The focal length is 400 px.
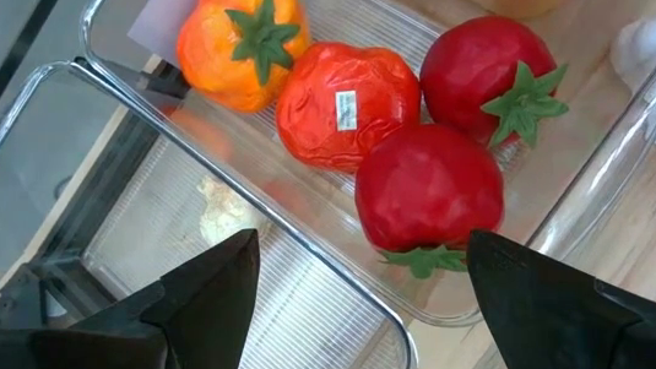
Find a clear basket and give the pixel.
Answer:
(336, 267)

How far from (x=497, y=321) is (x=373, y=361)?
0.593 feet

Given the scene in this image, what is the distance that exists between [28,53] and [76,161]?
1.517 meters

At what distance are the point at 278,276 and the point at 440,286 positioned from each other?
106 millimetres

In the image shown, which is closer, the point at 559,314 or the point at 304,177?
the point at 559,314

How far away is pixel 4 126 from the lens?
0.208 metres

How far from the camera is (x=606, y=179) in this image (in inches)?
5.64

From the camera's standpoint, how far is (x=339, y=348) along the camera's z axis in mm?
258

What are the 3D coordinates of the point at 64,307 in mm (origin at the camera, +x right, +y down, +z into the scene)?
(-193, 90, 287)

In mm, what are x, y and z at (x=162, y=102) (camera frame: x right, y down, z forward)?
(-116, -58, 277)

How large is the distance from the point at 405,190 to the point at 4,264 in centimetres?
30.0

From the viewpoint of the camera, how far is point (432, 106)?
21.0cm

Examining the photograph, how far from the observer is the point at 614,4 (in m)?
0.238

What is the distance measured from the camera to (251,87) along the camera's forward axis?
0.751 feet

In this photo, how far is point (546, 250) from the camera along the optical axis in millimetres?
147

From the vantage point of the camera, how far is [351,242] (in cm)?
26.2

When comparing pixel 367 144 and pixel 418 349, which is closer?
pixel 367 144

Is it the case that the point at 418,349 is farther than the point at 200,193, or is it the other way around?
the point at 200,193
